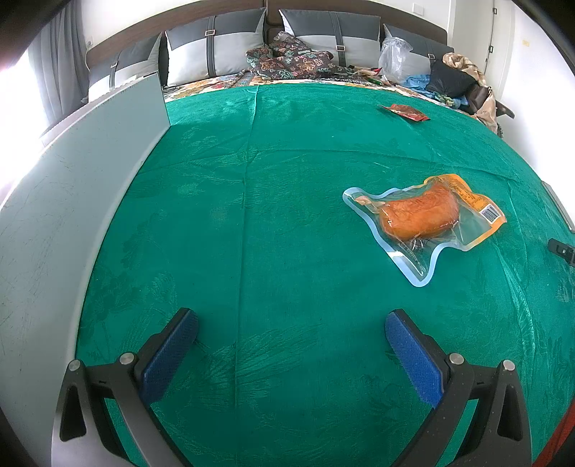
Range to the spot at pixel (275, 72)? The spot at pixel (275, 72) sits about 27.2 inches away.
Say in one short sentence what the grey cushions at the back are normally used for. They are normally used for leaning on or resting against comfortably.
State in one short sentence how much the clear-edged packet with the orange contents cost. I can't tell what the packet cost from this photo.
Checking: how far is the spot at pixel (384, 424) from my camera right now? It's 3.0 inches away.
Camera-to-green cloth at pixel (288, 223) range? The camera is 5.9 inches from the green cloth at pixel (288, 223).
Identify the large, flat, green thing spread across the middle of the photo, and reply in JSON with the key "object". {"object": "plastic sheet or tablecloth"}
I'm wondering how far the green cloth at pixel (288, 223) is from the spot at pixel (371, 175). The distance is about 3.8 inches.
